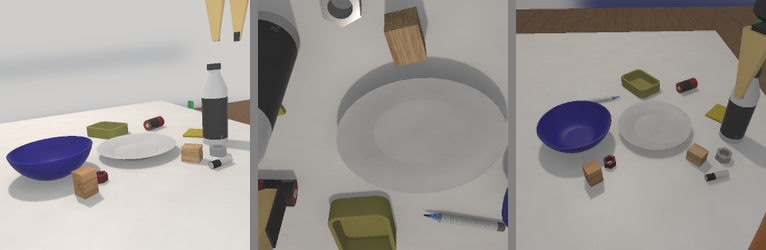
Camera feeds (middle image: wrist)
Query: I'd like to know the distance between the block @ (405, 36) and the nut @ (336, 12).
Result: approx. 6.3 cm
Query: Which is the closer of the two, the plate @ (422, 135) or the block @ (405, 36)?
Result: the block
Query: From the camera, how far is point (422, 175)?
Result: approx. 47.5 cm
